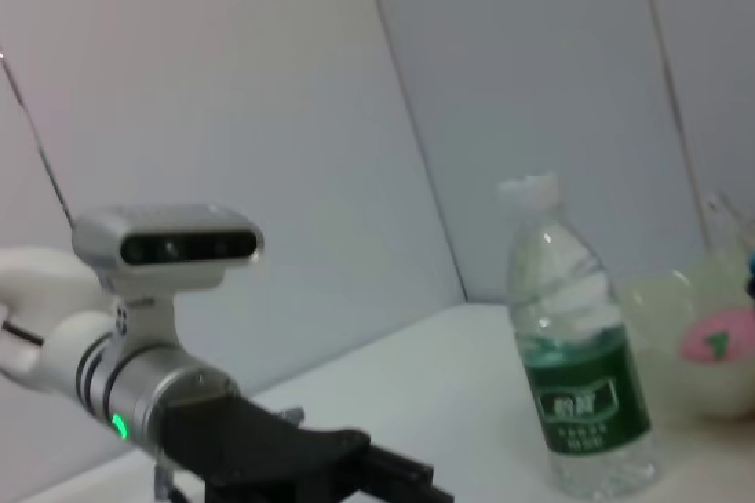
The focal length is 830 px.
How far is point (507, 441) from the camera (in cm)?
57.9
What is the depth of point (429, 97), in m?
0.935
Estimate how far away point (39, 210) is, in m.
0.815
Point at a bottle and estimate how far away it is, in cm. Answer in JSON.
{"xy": [565, 313], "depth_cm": 43.6}
